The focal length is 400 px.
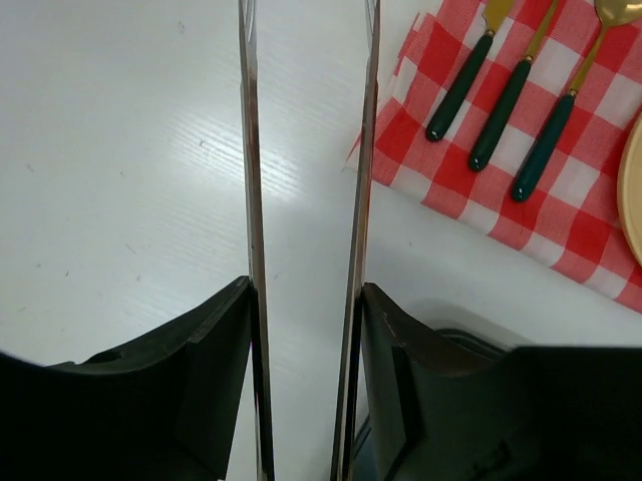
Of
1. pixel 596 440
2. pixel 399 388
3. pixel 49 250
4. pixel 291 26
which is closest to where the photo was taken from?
pixel 596 440

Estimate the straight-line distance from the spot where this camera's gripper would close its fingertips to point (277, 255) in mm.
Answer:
158

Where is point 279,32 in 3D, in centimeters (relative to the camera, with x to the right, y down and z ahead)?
(-3.0, -15.3, 28.2)

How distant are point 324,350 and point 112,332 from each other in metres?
0.171

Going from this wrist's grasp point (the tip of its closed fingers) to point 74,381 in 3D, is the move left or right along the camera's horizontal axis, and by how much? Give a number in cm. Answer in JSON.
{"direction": "left", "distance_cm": 2.2}

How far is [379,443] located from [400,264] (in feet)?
0.699

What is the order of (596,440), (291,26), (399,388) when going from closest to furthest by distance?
(596,440) < (399,388) < (291,26)

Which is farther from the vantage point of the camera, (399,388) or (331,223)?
(331,223)

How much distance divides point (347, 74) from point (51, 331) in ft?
1.008

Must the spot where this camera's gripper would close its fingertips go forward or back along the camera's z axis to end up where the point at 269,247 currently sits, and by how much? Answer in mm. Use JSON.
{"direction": "forward", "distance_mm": 154}

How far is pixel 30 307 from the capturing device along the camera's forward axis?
1.023 feet

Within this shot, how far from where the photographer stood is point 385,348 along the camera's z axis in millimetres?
88

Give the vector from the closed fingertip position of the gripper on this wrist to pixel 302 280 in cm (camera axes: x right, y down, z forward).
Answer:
(-0.8, 1.1, 15.8)

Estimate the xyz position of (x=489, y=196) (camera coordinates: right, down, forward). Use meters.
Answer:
(0.123, -0.035, 0.288)

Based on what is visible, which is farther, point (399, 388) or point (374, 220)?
point (374, 220)

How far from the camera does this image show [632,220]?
0.274 meters

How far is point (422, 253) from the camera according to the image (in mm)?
303

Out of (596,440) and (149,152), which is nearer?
(596,440)

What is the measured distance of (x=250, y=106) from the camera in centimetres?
28.9

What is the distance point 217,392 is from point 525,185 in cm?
26.4

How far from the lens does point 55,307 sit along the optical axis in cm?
31.2

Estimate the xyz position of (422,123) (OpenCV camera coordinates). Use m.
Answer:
(0.074, -0.087, 0.285)

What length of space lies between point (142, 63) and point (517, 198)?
291mm

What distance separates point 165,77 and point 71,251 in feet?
0.499

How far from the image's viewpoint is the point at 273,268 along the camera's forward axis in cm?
30.6

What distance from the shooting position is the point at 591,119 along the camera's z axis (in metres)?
0.282

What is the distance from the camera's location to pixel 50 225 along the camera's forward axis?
303 mm
